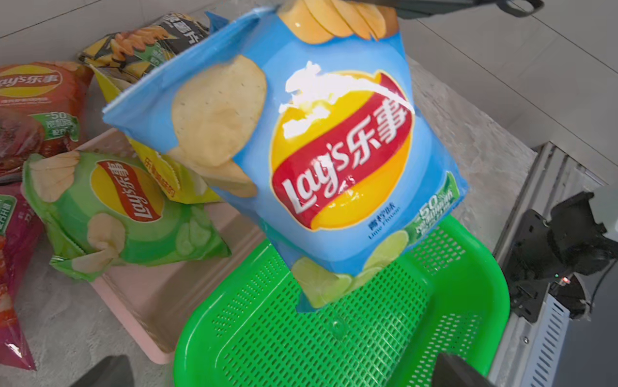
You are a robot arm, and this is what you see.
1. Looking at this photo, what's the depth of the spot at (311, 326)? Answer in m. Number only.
0.427
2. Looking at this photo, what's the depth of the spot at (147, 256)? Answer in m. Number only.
0.315
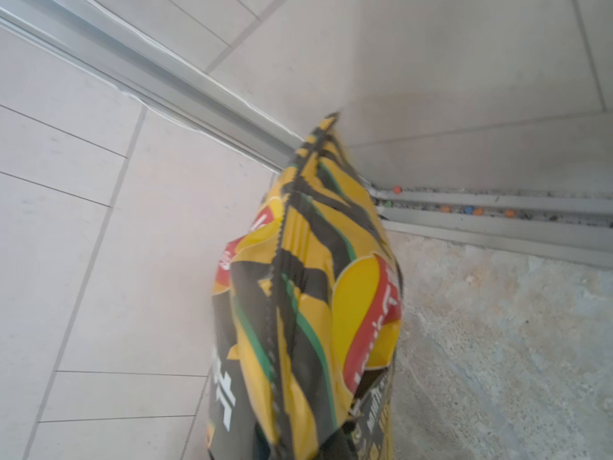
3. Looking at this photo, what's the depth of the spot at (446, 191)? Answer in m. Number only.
0.252
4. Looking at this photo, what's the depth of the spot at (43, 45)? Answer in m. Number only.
0.190
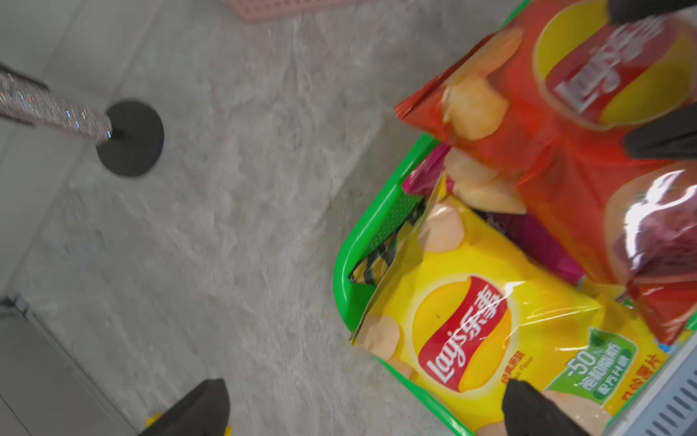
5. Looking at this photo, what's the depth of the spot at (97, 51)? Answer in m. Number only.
0.471
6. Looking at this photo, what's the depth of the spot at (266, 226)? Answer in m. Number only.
0.419
